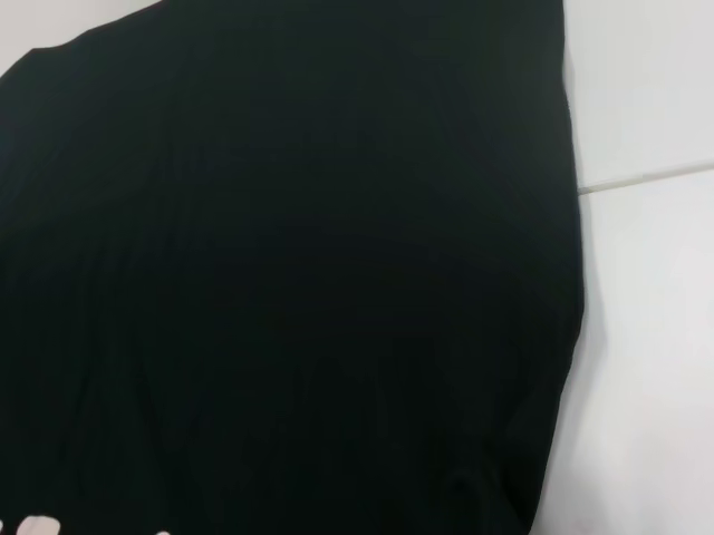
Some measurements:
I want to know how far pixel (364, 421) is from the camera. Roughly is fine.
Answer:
~29 cm
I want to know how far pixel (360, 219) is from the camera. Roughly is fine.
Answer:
~36 cm
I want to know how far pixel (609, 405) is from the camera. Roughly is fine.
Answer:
~25 cm
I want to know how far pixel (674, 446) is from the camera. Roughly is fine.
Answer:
~23 cm
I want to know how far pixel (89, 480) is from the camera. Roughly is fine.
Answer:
~34 cm
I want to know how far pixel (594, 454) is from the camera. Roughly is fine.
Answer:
~24 cm
